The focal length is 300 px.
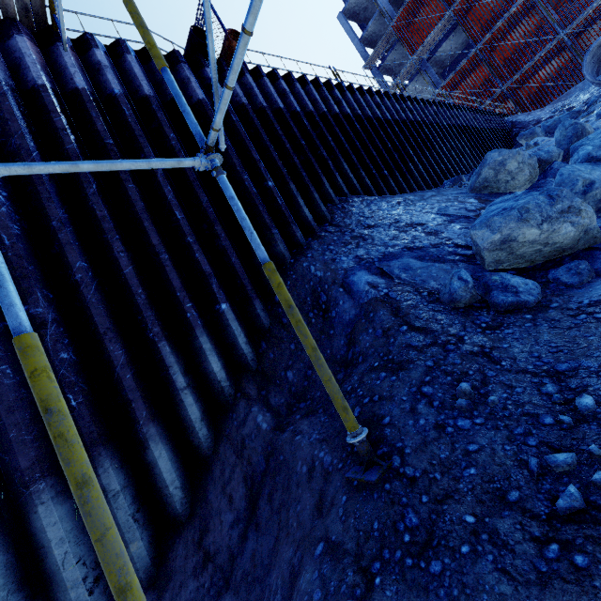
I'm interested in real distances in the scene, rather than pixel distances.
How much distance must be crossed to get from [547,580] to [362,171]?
7.90m

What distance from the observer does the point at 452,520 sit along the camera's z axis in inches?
62.4

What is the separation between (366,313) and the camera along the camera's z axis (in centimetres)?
386

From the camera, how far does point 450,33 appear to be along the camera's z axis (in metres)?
27.0

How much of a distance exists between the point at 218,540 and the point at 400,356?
2.56m

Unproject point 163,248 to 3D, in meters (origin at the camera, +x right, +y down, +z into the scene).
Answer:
(-1.96, -0.75, 4.32)

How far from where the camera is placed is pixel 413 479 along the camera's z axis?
6.28 ft

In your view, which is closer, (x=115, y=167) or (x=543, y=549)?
(x=543, y=549)

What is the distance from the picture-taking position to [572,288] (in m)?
2.86

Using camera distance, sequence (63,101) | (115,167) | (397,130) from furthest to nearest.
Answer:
(397,130) → (63,101) → (115,167)

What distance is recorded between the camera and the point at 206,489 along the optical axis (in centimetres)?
339

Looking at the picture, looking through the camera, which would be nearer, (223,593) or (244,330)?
(223,593)

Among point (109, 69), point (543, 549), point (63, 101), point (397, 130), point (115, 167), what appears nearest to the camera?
point (543, 549)

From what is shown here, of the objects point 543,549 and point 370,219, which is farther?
point 370,219

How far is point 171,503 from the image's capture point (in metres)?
3.30

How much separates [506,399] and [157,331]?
373 centimetres

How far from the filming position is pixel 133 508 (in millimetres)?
3143

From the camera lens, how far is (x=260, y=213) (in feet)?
18.0

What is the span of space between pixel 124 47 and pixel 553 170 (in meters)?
9.10

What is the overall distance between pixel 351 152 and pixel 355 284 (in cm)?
503

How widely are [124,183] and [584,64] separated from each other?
2050 centimetres

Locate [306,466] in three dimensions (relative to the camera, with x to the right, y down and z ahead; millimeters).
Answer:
(55, 1496, 2713)

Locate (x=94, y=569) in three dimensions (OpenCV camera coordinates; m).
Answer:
(-1.97, 2.57, 2.87)
